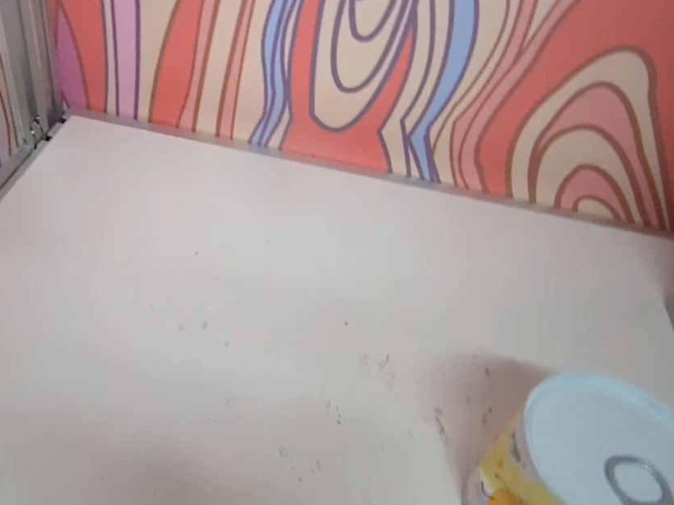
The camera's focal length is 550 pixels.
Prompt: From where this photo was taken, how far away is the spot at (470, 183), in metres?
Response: 0.512

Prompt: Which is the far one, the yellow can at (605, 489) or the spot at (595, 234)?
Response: spot at (595, 234)

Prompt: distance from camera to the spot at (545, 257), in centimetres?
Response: 43.5

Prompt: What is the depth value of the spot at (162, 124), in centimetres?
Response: 49.1

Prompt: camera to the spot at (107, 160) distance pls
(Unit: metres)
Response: 0.410

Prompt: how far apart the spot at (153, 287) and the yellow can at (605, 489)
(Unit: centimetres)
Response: 24.1

